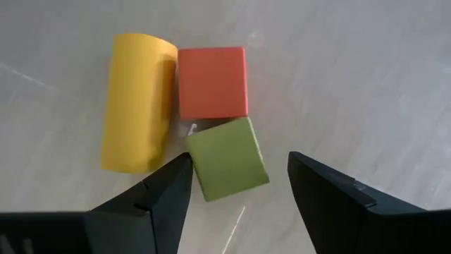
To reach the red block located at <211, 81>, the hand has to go left.
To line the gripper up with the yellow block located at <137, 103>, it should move 4.7 centimeters left and 3.0 centimeters up.
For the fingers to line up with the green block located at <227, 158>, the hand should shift 0.9 centimeters left.
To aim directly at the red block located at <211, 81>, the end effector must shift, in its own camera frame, up.
